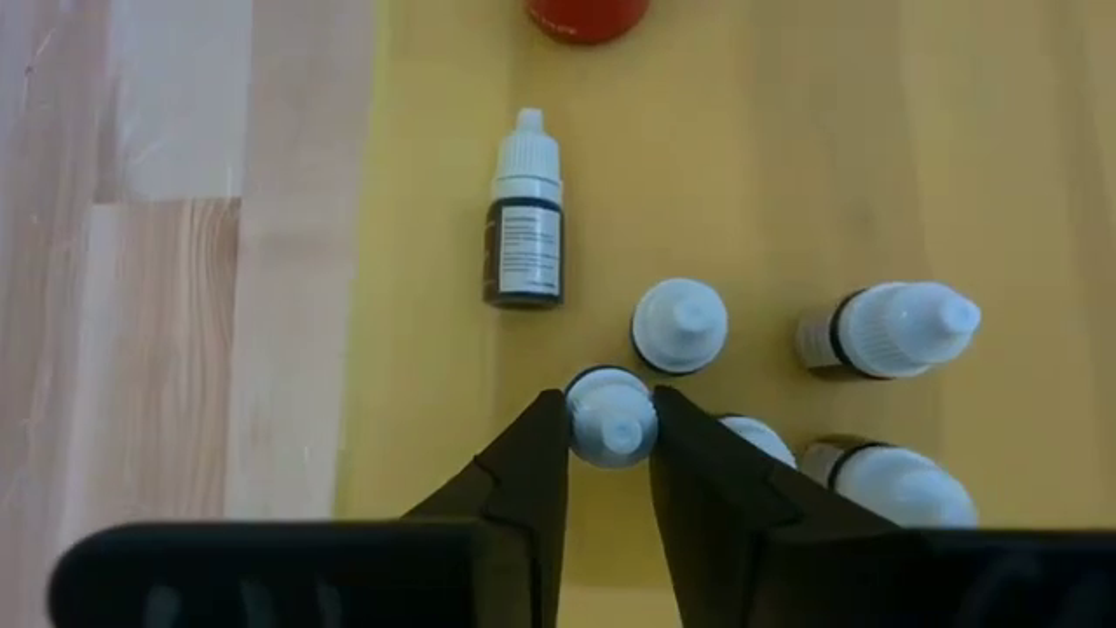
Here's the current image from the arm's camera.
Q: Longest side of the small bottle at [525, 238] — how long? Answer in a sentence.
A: The length of the small bottle at [525, 238] is about 1.9 in.
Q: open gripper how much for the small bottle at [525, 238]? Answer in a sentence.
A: The real width of the small bottle at [525, 238] is roughly 0.6 in.
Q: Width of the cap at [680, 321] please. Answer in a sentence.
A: To fit around the cap at [680, 321], the fingers should spread 0.8 in.
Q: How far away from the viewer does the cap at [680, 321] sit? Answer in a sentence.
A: The cap at [680, 321] lies at roughly 4.4 in from the camera.
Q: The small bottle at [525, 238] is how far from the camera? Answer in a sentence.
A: The range from the camera to the small bottle at [525, 238] is 5.0 in.
